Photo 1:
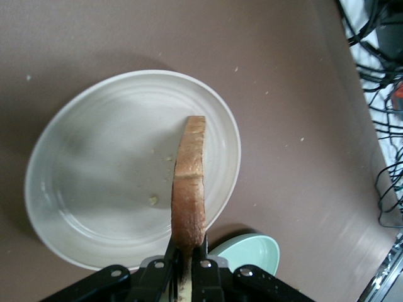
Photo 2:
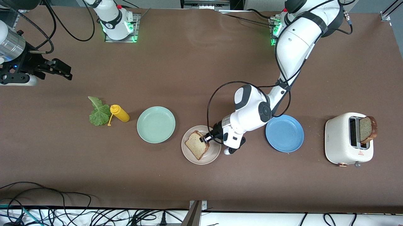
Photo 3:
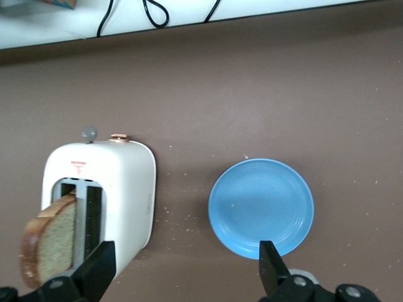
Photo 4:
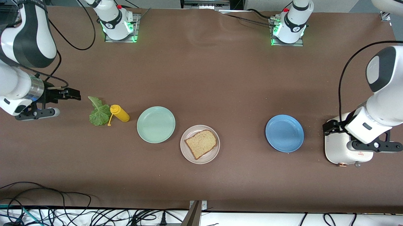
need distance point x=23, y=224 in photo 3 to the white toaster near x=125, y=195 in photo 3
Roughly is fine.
365 mm
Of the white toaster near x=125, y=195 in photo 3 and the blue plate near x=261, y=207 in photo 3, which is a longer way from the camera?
the blue plate
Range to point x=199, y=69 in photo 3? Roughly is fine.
485 mm
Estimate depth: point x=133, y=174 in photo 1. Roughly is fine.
233 mm
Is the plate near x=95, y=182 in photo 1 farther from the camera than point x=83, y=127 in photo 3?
no
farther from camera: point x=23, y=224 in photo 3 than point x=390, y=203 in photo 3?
yes
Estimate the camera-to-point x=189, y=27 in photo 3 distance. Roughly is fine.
483 mm
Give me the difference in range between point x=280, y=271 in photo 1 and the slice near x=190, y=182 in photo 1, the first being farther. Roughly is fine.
370 mm
